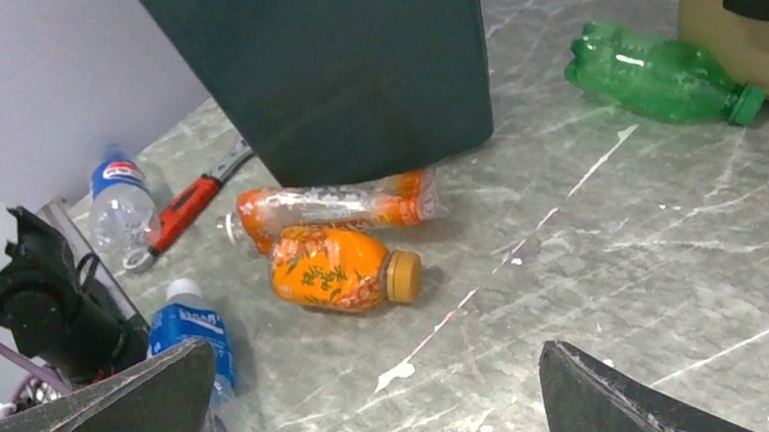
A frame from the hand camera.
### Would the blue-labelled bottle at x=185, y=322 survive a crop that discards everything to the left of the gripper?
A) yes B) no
B

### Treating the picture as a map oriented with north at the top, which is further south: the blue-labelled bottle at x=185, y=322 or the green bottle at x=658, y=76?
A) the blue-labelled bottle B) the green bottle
A

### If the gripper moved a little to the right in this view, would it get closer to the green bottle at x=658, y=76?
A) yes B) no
A

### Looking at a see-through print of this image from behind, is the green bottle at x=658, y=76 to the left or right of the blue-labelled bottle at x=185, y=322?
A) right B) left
B

